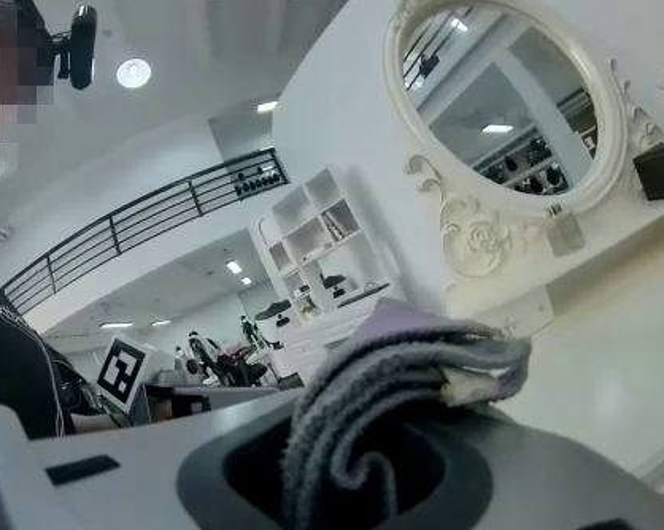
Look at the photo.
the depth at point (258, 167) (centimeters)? 382.1 cm
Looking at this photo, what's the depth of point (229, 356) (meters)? 2.650 m
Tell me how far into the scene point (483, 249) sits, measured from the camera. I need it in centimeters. 45.2 cm
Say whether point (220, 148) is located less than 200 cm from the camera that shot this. no
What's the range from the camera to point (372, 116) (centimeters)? 165.4 cm
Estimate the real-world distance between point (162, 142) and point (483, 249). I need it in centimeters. 504.8 cm
